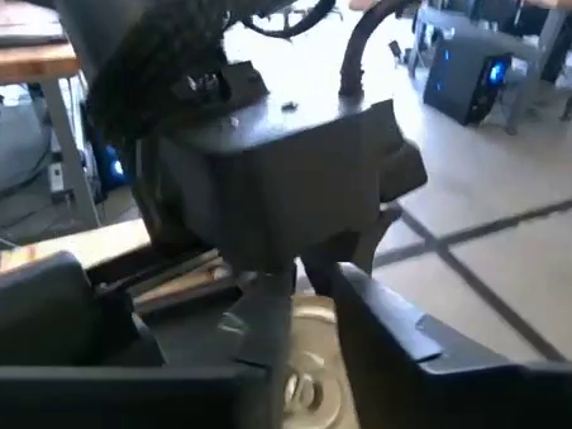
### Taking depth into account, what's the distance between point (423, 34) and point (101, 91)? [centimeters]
426.2 centimeters

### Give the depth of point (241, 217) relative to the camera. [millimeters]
120 millimeters

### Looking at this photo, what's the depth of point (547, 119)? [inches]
136.4 inches

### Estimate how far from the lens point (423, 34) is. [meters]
3.842 meters

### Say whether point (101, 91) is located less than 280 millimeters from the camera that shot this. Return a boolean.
True

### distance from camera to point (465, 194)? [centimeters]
247.3 centimeters

